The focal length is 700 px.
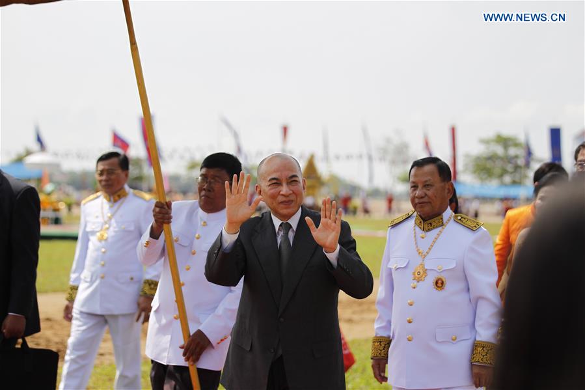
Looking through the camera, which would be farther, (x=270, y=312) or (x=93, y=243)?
(x=93, y=243)

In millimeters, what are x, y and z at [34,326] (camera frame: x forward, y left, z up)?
(4320, 1588, -808)

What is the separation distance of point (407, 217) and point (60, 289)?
10.5 m

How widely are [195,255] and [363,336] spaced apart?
5142mm

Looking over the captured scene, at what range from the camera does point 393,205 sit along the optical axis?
64125 mm

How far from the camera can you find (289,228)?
3.50 meters

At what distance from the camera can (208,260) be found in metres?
3.52

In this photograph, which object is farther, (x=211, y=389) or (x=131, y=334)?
(x=131, y=334)

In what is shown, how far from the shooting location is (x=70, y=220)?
38969mm

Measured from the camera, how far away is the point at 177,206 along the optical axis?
15.5 ft

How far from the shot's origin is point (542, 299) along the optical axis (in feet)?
3.58

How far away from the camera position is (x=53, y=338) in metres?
8.77

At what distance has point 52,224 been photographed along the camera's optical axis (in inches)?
1287

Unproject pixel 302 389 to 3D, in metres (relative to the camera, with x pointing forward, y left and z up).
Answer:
(3.24, -0.05, -0.90)

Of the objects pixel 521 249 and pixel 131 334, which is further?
pixel 131 334

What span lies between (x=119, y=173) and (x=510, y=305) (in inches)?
212

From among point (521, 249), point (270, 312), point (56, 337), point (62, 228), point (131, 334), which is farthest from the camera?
point (62, 228)

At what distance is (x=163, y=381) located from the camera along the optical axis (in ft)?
14.8

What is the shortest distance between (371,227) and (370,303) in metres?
24.4

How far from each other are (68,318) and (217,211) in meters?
2.27

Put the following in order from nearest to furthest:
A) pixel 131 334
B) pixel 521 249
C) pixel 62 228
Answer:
1. pixel 521 249
2. pixel 131 334
3. pixel 62 228

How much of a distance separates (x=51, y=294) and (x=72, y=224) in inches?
907

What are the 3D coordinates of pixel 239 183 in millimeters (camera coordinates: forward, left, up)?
(3469, 260, 58)
